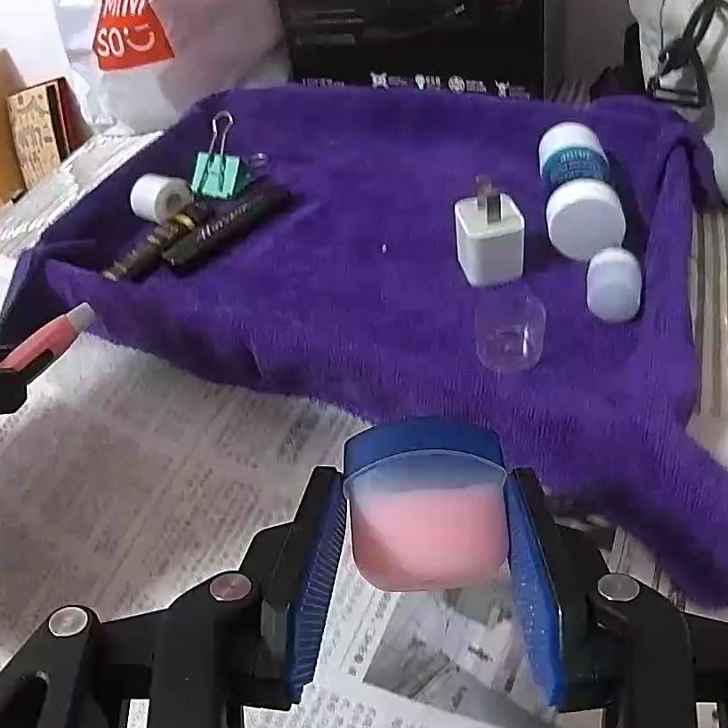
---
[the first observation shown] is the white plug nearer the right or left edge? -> right
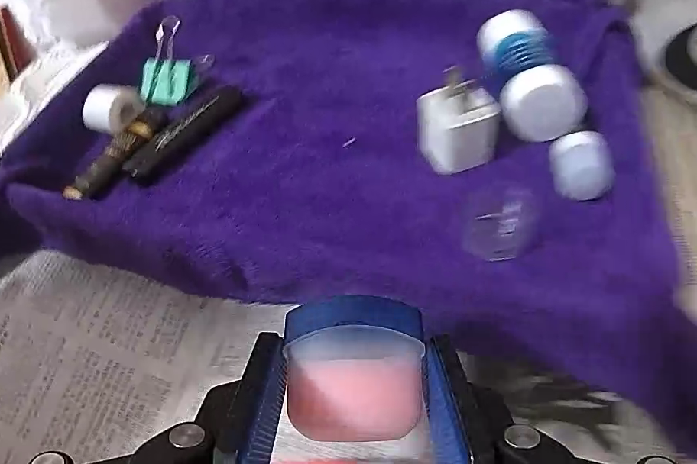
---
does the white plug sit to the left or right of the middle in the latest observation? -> right
